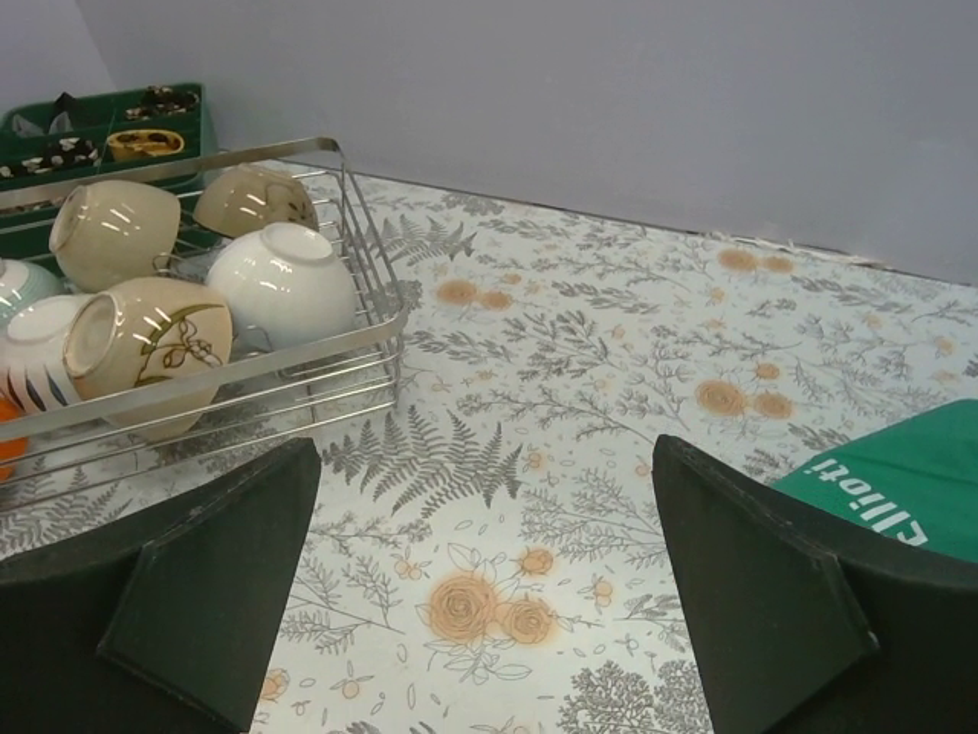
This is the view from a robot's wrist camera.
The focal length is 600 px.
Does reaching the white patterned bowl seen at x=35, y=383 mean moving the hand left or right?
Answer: Left
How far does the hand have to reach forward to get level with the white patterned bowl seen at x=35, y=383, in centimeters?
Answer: 18.8 centimeters
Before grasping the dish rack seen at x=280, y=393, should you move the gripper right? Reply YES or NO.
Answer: NO
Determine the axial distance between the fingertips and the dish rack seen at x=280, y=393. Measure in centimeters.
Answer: 22.6 centimeters
